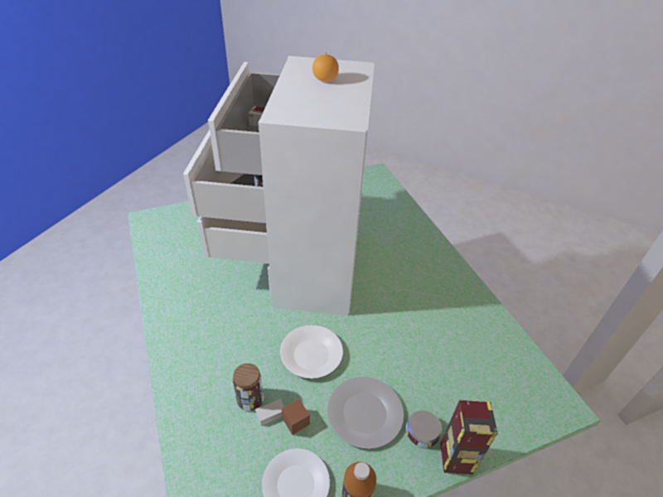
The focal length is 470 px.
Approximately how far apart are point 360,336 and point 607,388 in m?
1.590

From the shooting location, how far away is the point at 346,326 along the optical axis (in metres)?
1.411

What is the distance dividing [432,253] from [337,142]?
753 millimetres

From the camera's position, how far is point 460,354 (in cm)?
135.5

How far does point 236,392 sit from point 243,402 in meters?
0.037

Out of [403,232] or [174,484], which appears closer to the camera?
[174,484]

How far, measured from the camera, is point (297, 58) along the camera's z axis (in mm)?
1288

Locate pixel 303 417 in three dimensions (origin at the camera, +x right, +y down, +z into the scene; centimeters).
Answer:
(-6.7, 41.1, 114.3)

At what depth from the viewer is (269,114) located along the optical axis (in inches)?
41.41

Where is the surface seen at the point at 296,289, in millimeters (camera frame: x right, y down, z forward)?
(-103, 121, 1384)

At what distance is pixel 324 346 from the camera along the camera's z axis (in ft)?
4.435

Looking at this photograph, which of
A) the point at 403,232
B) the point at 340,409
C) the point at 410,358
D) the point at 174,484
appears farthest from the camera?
the point at 403,232

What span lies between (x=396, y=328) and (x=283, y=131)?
695 mm

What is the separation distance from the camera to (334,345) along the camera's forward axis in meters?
1.343

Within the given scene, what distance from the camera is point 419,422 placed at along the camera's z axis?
116.4 cm

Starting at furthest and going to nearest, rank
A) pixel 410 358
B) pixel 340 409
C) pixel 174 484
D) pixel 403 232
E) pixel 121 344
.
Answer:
pixel 121 344, pixel 403 232, pixel 410 358, pixel 340 409, pixel 174 484

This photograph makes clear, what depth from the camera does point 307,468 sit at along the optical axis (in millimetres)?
1102

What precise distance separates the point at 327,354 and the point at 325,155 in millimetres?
579

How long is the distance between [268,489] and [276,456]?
0.072 m

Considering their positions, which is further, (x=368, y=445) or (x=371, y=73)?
(x=371, y=73)

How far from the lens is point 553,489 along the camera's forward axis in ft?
6.327

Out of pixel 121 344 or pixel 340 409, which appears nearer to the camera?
pixel 340 409

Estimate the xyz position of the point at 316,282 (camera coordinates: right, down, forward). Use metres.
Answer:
(-0.044, 0.099, 1.355)
